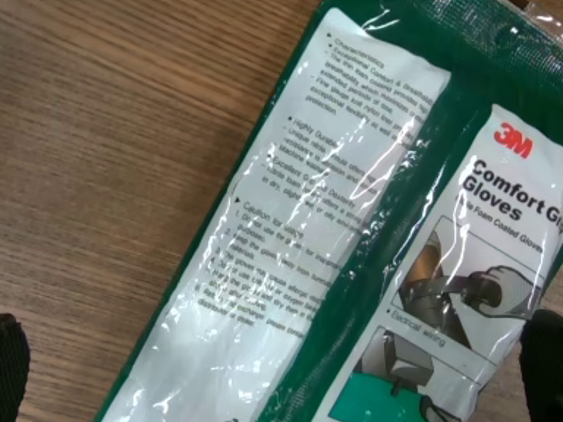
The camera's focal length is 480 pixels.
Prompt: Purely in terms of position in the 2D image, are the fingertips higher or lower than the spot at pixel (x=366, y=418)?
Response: The fingertips are higher in the 2D image.

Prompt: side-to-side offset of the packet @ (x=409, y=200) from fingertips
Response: Just about 5.0cm right.

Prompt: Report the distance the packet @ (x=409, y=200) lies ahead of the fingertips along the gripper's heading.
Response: Approximately 8.2cm.

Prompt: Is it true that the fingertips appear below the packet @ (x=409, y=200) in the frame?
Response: Yes.

